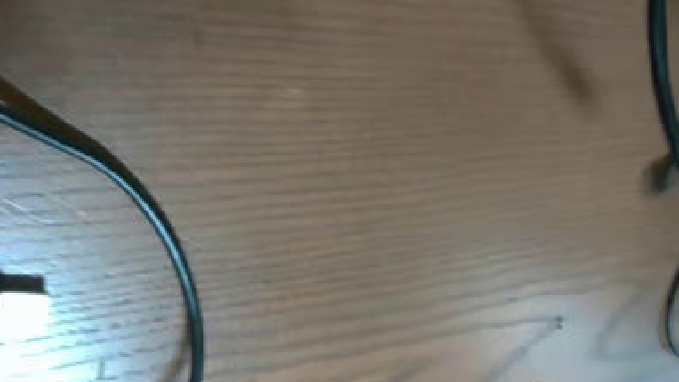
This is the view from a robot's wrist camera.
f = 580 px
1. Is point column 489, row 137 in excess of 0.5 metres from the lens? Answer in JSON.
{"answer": false}
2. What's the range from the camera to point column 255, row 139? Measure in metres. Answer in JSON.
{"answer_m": 0.196}
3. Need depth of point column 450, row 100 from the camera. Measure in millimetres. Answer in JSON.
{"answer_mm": 242}
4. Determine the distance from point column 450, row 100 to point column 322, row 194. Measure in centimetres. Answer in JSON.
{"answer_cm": 7.0}
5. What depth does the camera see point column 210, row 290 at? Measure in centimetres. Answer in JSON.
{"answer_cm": 19.9}
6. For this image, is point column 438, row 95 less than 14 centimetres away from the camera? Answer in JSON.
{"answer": false}
